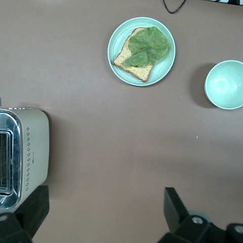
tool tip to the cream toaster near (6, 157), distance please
42.2 centimetres

